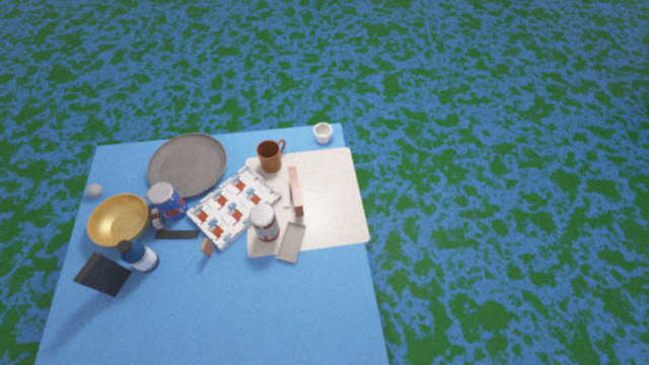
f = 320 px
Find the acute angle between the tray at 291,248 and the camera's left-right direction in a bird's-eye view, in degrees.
76°.

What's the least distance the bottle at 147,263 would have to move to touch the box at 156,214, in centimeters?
6.7 cm.

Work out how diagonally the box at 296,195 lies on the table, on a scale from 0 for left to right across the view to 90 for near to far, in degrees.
79°.

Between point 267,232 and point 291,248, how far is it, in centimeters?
9.4 cm.

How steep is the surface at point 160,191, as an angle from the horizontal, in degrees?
0°.

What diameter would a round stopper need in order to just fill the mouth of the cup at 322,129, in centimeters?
5.3 cm.

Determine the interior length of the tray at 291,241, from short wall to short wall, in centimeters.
10.5 cm.

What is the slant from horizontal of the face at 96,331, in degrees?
0°.

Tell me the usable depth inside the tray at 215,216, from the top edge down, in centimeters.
1.8 cm.

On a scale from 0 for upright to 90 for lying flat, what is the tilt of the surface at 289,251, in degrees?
89°.

